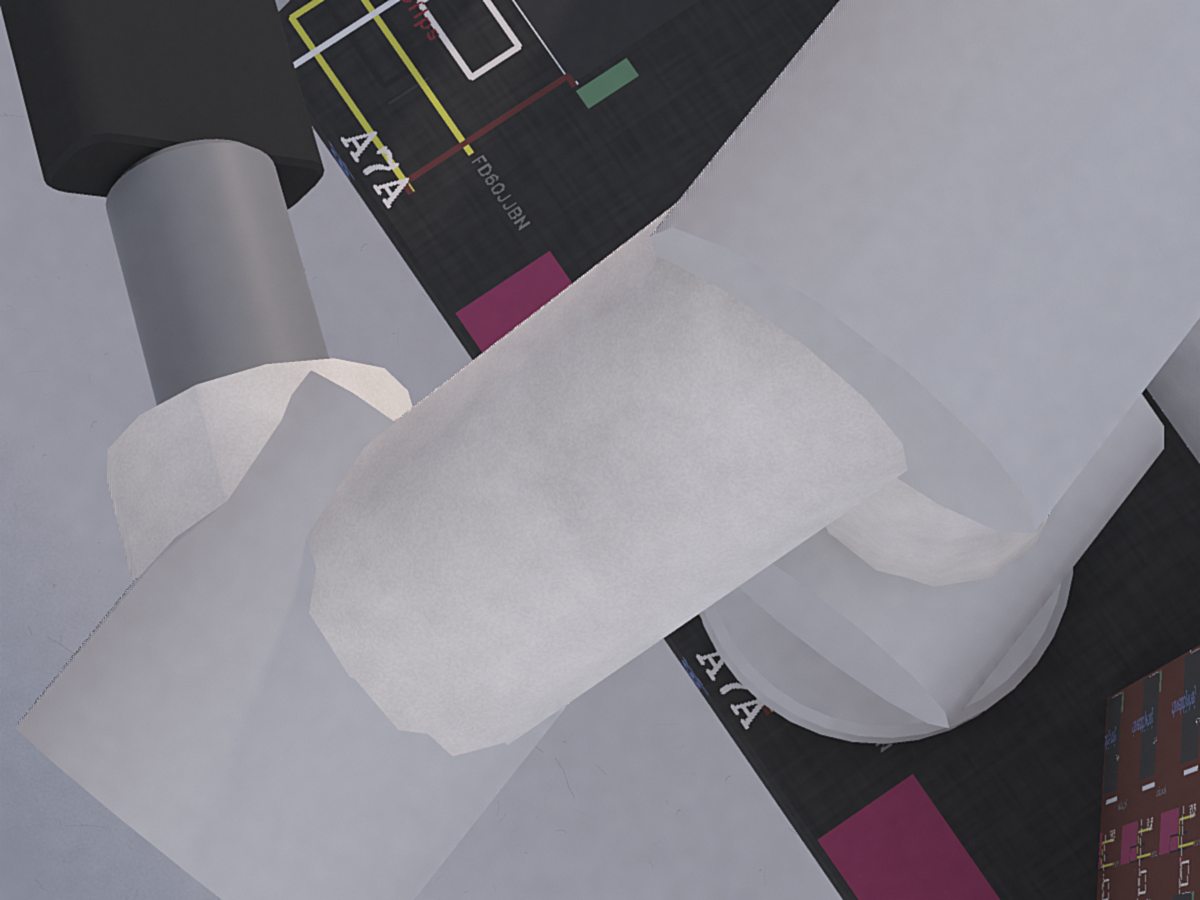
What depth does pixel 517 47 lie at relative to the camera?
125.4cm

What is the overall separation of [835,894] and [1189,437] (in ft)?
2.52

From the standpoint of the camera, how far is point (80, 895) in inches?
76.06

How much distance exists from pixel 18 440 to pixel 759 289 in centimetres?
134.3

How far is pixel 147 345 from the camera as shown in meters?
0.86

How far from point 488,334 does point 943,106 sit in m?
0.57

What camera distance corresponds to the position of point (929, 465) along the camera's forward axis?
2.382 ft

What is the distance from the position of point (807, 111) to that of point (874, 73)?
0.056ft

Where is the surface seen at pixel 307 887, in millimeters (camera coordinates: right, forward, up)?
(-70, 779, -105)

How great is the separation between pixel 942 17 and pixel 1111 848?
21.89 inches

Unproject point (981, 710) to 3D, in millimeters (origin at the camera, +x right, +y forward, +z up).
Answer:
(139, 1181, -95)

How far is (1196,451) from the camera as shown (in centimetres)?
122.3

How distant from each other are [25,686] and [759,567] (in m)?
1.25

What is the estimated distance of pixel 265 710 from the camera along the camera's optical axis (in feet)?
2.54

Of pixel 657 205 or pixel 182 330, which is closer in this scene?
pixel 182 330

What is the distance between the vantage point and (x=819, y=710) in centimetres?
117.7

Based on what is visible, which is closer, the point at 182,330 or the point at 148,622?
the point at 148,622

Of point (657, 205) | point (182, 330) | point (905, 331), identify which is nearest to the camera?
point (905, 331)

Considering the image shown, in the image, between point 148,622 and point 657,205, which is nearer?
point 148,622

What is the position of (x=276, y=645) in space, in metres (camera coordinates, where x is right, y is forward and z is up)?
(-0.077, 0.778, -0.047)

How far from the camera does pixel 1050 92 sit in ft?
2.21

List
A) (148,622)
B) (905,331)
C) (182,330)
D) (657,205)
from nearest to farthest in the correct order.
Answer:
1. (905,331)
2. (148,622)
3. (182,330)
4. (657,205)

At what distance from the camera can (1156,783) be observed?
109.3 cm
